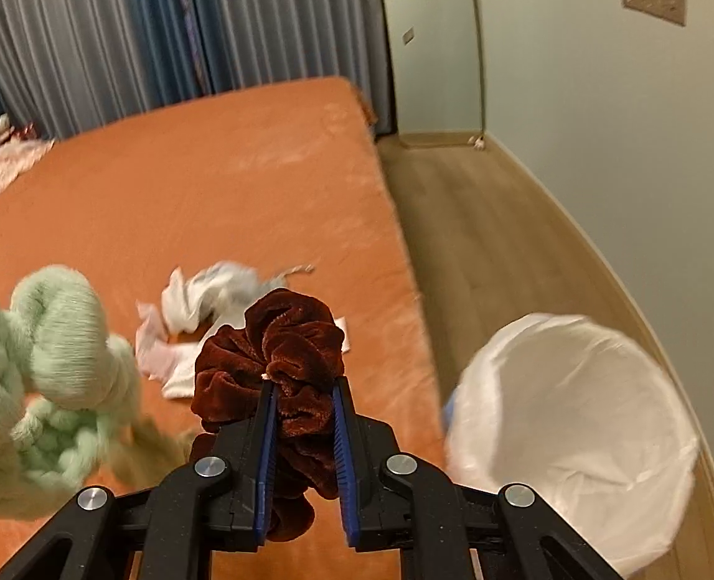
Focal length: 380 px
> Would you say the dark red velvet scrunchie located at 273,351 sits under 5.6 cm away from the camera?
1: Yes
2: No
2
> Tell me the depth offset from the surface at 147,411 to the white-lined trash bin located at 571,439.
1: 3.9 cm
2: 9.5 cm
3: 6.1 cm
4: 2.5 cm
3
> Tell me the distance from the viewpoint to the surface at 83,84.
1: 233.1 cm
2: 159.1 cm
2
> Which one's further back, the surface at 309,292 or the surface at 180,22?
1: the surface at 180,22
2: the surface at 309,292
1
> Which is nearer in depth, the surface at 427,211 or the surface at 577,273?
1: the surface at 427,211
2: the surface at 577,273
2
